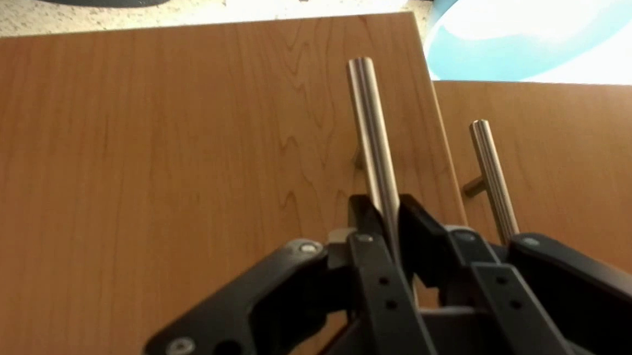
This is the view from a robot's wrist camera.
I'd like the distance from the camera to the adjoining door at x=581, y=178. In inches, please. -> about 11.6 in
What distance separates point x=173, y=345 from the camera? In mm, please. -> about 83 mm
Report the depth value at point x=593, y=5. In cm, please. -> about 61.3 cm
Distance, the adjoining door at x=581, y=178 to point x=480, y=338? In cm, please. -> about 26.3 cm
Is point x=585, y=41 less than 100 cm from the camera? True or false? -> true
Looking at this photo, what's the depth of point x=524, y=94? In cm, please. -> about 31.2 cm
